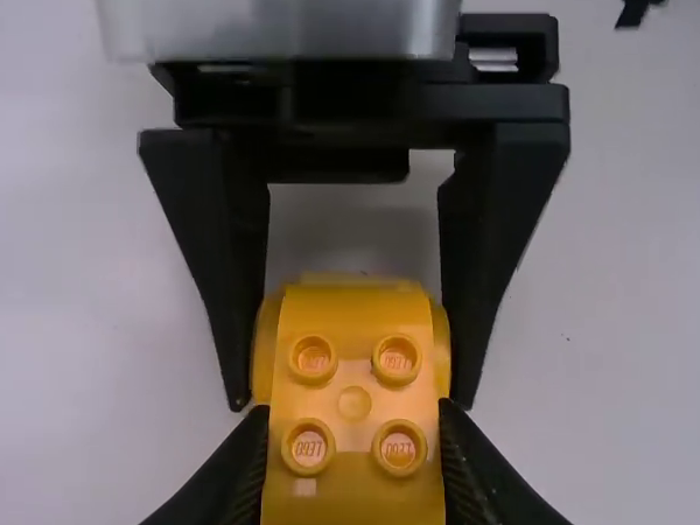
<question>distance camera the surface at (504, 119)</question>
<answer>That's 10.3 cm.</answer>
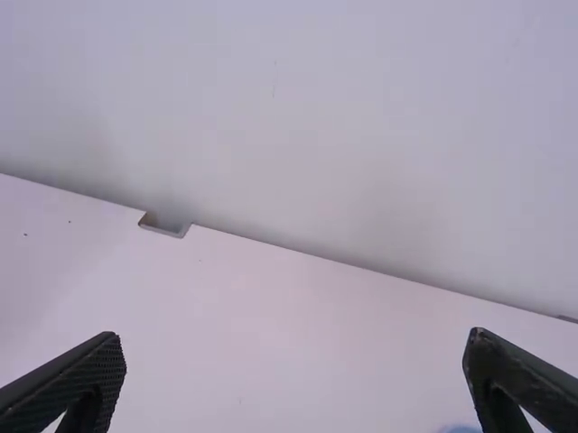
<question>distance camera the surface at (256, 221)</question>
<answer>That's 49.0 cm.</answer>
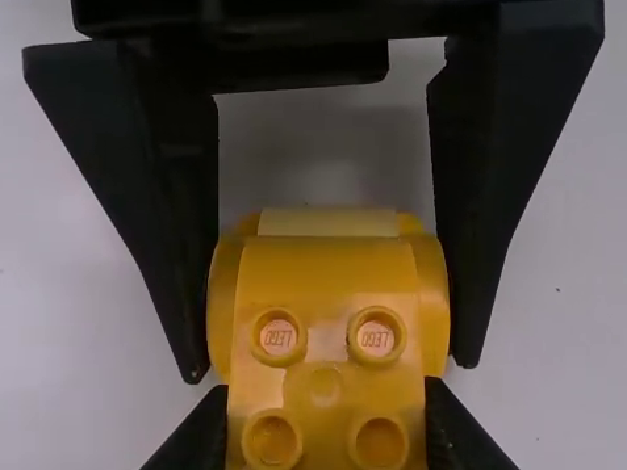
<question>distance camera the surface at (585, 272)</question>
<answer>That's 14.5 cm.</answer>
